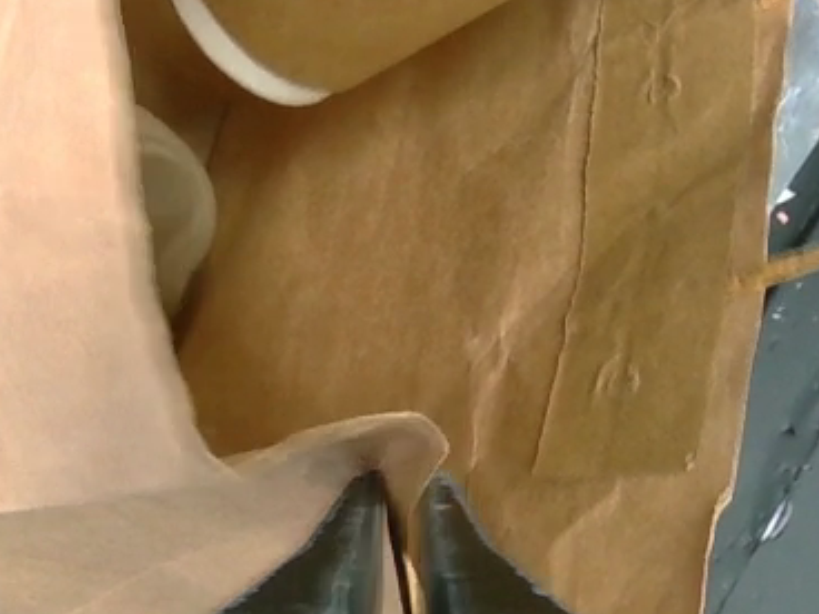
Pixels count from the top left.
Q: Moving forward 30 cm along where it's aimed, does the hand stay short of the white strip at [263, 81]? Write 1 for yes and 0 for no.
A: 0
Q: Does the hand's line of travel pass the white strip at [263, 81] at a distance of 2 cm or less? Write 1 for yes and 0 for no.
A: 0
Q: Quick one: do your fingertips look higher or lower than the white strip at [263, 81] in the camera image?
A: lower
